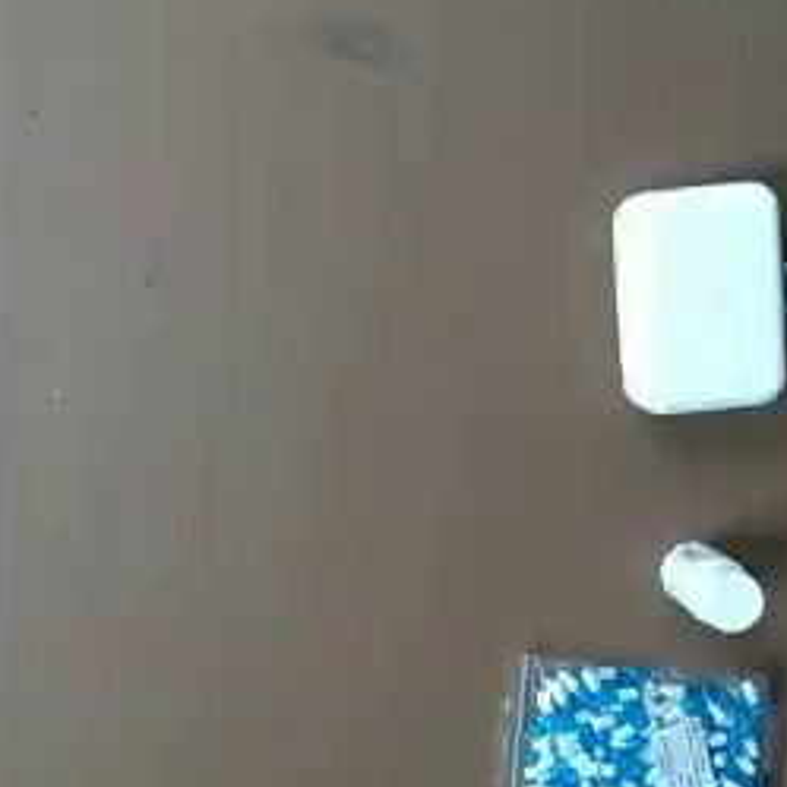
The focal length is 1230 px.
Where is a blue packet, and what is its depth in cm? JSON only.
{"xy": [617, 738], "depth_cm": 64.3}
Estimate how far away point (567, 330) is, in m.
0.623
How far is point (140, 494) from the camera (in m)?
0.635
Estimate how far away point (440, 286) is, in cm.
62.0
